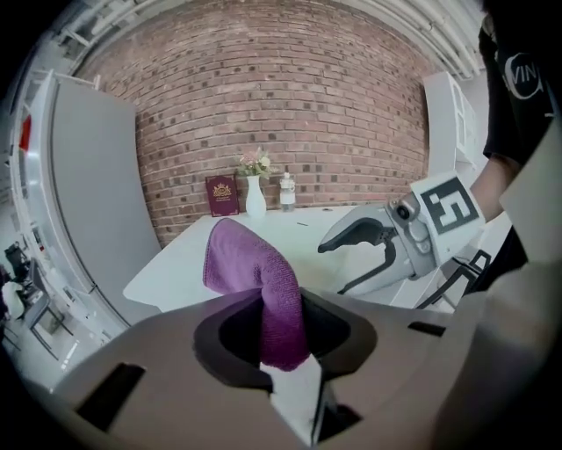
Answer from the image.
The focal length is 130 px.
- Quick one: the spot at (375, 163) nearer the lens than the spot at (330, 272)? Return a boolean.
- False
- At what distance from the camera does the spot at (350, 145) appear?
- ~69.2 cm.
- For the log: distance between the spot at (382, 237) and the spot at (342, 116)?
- ~83.1 cm.
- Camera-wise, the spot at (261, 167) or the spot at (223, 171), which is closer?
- The spot at (261, 167).
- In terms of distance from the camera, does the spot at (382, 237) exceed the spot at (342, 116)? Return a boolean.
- False
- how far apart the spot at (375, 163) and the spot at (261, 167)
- ~77.5 cm.
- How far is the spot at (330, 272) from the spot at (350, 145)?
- ~78.3 cm.
